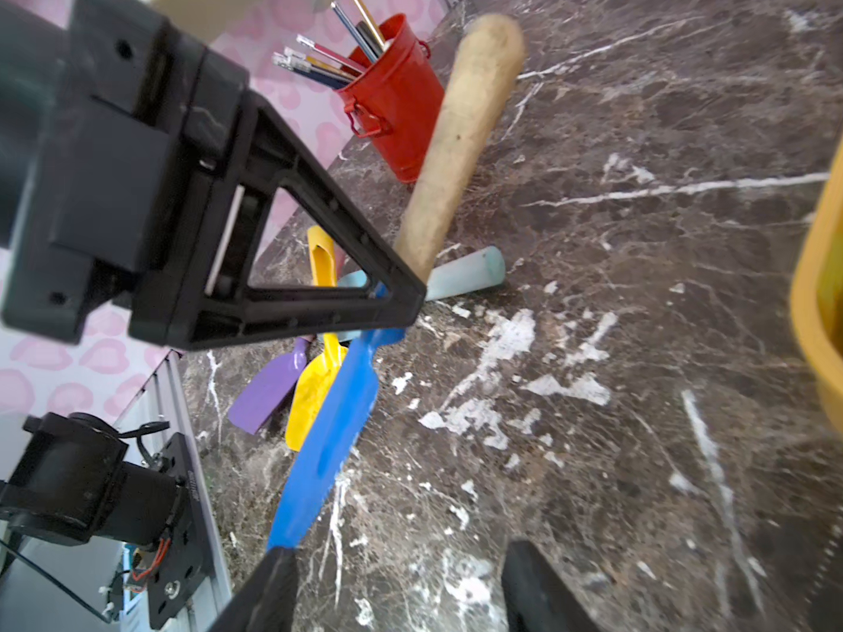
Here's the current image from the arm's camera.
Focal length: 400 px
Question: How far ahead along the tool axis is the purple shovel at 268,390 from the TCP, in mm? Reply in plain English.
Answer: Ignoring sideways offset, the purple shovel at 268,390 is ahead of the fingertips along the gripper's axis by 265 mm.

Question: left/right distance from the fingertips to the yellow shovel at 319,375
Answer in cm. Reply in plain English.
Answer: To line the gripper up with the yellow shovel at 319,375, it needs to move 7 cm left.

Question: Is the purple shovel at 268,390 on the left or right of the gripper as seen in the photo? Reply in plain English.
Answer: In this image, the purple shovel at 268,390 sits on the gripper's left.

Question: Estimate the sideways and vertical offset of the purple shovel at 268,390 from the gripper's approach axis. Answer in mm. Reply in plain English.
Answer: In the gripper's own frame, pointing the fingers straight at the purple shovel at 268,390 calls for a shift of 123 mm left and 124 mm down.

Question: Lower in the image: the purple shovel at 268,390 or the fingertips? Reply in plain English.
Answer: In the image, the fingertips appear lower than the purple shovel at 268,390.

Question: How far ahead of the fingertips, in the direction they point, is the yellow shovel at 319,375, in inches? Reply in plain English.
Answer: Counting only the direction the gripper points, the yellow shovel at 319,375 is ahead of the jaw tips by 10 in.

